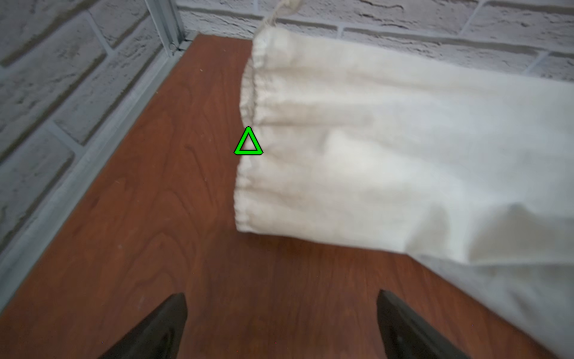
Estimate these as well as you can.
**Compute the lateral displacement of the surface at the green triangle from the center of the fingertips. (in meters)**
Left 0.027 metres.

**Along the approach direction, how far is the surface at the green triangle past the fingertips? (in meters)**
0.093 metres.

